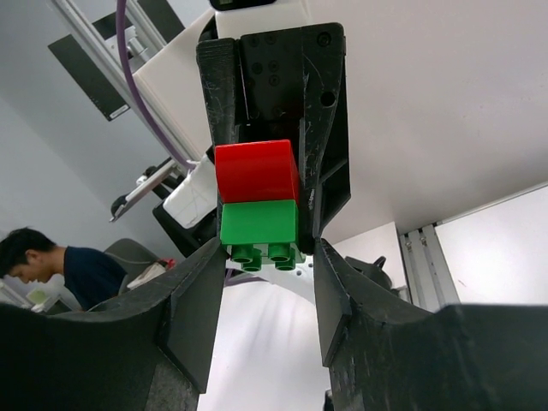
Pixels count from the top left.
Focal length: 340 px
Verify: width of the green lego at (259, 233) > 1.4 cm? yep
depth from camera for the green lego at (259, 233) Close to 13.8 cm.
